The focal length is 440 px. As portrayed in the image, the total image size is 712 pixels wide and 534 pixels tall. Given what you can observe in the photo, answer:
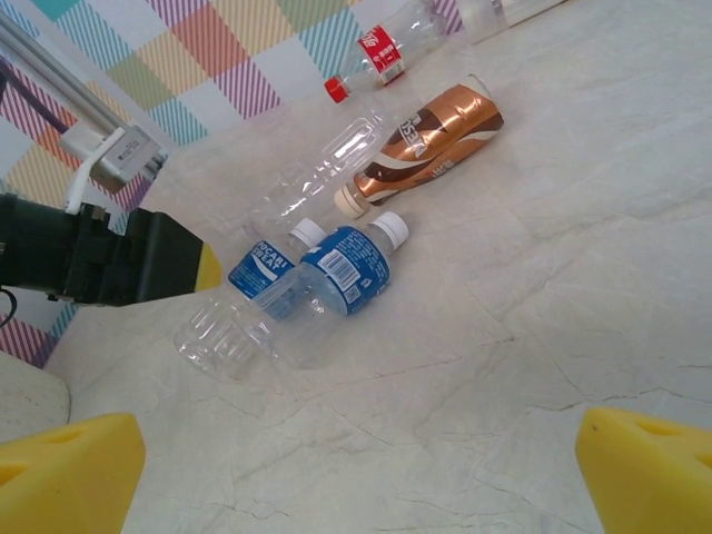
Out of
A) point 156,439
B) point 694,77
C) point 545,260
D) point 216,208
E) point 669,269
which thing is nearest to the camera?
point 669,269

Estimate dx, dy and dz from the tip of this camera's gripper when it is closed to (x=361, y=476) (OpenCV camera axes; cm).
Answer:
(0.5, 10.2, 19.4)

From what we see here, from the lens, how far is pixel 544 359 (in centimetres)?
26.9

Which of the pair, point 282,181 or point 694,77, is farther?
point 282,181

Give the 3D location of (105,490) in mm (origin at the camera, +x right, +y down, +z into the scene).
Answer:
(-46, 41, 81)

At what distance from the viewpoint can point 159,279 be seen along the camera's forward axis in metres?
0.277

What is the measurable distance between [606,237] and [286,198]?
0.927 feet

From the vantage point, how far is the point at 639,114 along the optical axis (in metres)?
0.335

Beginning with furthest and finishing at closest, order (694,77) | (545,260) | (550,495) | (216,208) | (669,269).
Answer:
(216,208), (694,77), (545,260), (669,269), (550,495)

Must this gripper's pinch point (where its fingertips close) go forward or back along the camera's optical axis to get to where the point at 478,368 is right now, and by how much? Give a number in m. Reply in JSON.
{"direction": "forward", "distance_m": 0.194}

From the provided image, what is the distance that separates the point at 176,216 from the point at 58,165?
10.60 inches

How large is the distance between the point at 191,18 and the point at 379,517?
66.2 cm

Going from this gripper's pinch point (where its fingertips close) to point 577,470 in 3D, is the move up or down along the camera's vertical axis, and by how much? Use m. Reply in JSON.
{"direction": "down", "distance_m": 0.071}

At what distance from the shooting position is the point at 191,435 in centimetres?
38.4

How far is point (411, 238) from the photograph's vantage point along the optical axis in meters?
0.383

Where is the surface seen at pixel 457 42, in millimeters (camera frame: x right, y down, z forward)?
(129, -273, 525)

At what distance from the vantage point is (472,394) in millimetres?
280

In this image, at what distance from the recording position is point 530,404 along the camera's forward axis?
0.259 m

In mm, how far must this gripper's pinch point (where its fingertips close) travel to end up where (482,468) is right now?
194

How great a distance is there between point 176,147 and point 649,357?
83.8 centimetres

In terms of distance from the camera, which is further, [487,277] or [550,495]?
[487,277]

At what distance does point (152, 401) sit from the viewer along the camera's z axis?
43.9 centimetres

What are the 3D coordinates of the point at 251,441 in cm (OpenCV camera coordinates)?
(-7.9, 13.8, 34.8)

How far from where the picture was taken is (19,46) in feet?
2.268

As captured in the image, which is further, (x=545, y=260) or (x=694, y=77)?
(x=694, y=77)

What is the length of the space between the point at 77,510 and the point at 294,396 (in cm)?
28.6

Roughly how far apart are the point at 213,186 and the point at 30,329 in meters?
0.360
